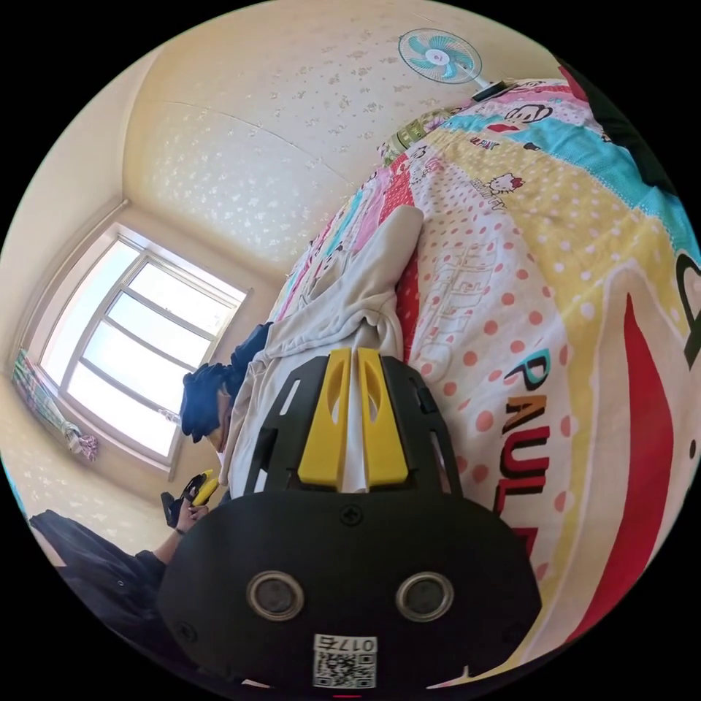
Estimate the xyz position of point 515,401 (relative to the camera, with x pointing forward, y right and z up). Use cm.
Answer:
(7.5, 7.6, -2.0)

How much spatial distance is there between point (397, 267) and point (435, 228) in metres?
0.086

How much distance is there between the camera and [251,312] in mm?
1920

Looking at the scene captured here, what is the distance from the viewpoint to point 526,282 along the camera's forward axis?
0.095 metres

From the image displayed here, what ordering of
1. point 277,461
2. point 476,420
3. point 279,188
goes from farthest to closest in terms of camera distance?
point 279,188 > point 476,420 > point 277,461

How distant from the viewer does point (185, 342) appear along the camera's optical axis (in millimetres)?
1641

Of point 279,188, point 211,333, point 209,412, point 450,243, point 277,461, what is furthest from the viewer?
point 211,333

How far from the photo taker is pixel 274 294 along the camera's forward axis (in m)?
2.069

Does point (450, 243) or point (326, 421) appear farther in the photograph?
point (450, 243)

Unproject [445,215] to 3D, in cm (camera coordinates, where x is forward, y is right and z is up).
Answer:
(21.4, 12.7, 18.9)

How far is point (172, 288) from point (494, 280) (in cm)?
258.5

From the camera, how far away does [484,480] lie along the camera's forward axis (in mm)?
70

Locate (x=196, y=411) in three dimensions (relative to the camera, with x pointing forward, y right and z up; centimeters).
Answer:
(66.8, -61.8, -21.3)

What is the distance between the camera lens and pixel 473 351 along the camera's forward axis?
111 millimetres

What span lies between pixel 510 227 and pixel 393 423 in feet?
0.601

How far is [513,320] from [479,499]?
97 mm

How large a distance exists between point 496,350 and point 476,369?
0.016 m

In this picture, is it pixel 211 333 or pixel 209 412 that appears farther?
pixel 211 333

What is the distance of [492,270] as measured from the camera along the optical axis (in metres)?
0.121

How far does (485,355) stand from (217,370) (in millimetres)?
987

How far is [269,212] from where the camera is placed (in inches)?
54.92

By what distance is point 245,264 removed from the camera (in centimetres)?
192.3

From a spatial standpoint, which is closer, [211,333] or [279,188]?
[279,188]
